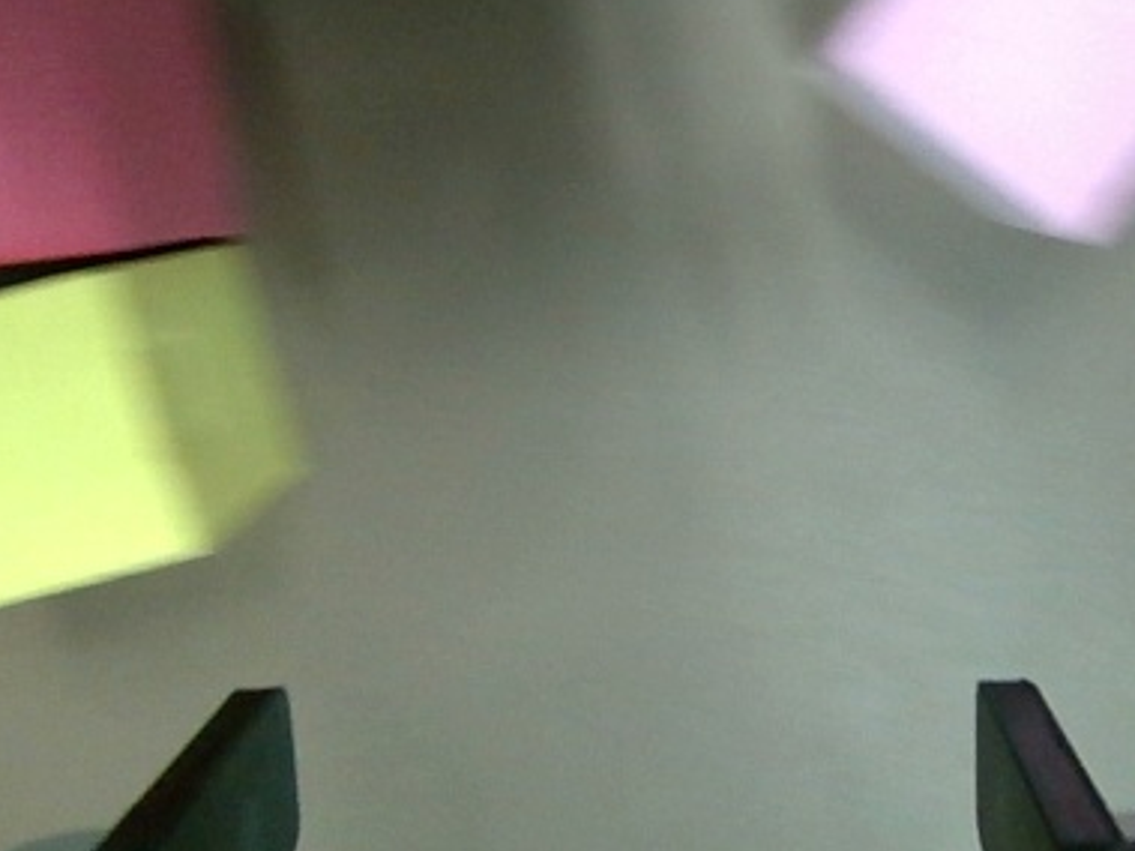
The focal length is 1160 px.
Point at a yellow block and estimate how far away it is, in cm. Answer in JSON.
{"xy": [64, 432], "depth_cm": 22.8}
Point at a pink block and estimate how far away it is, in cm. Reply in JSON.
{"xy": [19, 109], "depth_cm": 22.5}
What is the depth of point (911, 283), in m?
0.29
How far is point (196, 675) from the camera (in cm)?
29.7
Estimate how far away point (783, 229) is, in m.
0.29
